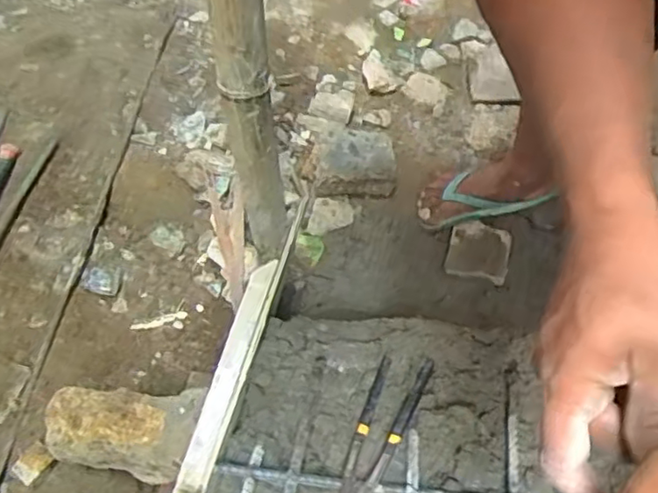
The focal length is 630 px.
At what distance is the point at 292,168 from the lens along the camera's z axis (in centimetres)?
119.8

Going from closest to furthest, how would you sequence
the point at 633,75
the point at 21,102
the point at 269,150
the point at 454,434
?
the point at 633,75 < the point at 454,434 < the point at 269,150 < the point at 21,102

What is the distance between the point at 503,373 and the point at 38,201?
0.912 meters

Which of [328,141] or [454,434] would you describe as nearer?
[454,434]

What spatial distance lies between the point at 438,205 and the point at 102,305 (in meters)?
0.632

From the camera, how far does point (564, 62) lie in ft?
1.080

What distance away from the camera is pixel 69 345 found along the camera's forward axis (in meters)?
1.062

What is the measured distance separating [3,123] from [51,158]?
140 mm

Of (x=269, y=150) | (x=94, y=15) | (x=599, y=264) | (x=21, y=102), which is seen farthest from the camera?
(x=94, y=15)

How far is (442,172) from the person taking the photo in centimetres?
120.2

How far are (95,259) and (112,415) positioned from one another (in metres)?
0.394

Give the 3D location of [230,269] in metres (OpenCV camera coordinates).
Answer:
(-0.176, 0.041, 1.124)

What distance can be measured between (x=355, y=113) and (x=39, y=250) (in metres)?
0.666

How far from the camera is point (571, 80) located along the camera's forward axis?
0.325 meters

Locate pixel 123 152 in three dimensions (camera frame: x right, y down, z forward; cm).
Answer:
(-40.8, -18.6, 125.9)

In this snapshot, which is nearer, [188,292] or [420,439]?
[420,439]

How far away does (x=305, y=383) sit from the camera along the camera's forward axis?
81.9 cm

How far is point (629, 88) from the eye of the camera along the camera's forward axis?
327 mm

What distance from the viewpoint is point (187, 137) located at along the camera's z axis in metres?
1.299

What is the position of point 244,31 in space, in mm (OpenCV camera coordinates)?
(-103, -265, 781)

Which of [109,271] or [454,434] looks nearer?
[454,434]

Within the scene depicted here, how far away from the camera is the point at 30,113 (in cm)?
130.3

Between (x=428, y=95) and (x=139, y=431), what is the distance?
878 mm
